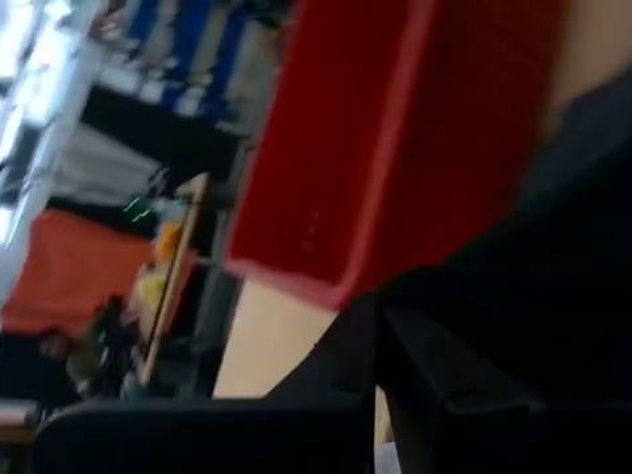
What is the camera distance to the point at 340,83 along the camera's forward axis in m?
0.806

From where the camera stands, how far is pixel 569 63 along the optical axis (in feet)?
1.700

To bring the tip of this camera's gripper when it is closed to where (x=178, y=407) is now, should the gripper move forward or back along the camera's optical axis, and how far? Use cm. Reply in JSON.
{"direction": "back", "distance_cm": 7.2}

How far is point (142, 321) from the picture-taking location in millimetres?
2552

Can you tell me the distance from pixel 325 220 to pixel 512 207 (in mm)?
386

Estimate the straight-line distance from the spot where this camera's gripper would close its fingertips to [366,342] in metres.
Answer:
0.034

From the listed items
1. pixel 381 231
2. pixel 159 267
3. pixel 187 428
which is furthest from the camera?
pixel 159 267

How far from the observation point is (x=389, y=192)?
371 millimetres

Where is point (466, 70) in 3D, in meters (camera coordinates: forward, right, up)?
(0.419, 0.151, 0.167)

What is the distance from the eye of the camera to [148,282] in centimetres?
240.8

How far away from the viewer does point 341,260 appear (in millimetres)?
807

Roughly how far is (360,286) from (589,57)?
0.414 metres

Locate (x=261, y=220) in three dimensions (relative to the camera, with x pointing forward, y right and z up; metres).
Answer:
(0.744, -0.093, 0.028)

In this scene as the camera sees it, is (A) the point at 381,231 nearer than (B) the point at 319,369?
No

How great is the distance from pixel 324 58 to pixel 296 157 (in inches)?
7.72

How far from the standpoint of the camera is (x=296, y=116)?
0.771 meters

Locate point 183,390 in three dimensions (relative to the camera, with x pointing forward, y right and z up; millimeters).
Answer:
(2392, -729, -850)

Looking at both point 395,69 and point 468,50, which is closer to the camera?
point 468,50

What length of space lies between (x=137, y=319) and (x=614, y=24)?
8.793ft

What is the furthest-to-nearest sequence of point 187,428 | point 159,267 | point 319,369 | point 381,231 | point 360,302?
1. point 159,267
2. point 381,231
3. point 360,302
4. point 319,369
5. point 187,428

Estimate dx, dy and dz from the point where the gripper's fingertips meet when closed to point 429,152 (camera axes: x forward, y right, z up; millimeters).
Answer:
(290, 91, 100)

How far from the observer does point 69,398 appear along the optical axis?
3427 mm

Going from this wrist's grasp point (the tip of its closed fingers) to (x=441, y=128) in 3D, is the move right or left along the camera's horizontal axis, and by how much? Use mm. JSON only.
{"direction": "right", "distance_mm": 104}

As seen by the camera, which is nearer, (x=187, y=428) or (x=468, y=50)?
(x=187, y=428)

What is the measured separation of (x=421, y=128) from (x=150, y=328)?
2289 millimetres

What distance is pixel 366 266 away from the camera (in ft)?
1.205

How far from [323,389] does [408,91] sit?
0.362m
